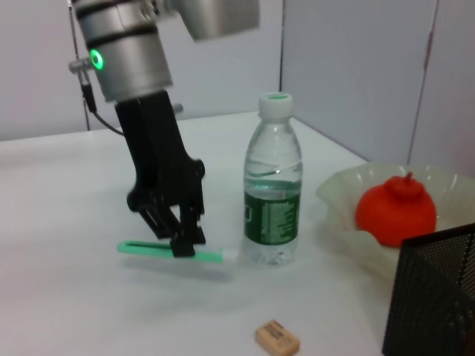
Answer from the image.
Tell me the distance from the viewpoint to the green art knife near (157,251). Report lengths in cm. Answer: roughly 43.3 cm
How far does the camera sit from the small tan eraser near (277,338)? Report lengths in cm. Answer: roughly 37.0 cm
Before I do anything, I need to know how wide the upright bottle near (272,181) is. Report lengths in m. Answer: roughly 0.058 m
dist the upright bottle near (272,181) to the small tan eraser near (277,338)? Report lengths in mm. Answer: roughly 144 mm
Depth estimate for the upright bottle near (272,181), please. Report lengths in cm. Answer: roughly 43.5 cm
